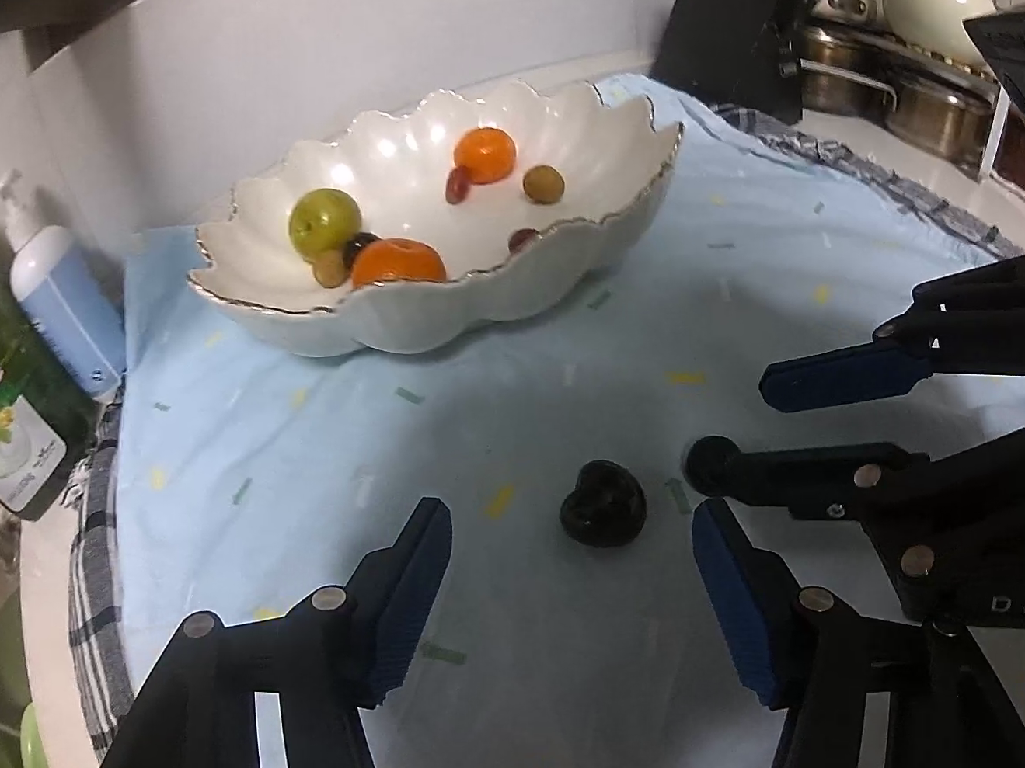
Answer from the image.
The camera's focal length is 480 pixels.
1. Is the breadth of the dark wrinkled fruit at (604, 512) smaller than 0.47 inches?
No.
2. Distance from camera: which is greater, the green fruit at (324, 218) or the white scalloped bowl at (392, 161)? Tell me briefly.
I'd go with the white scalloped bowl.
3. So how far away from us is the light blue cloth at (596, 726) in this picture? Tell me briefly.
4.4 inches from the camera.
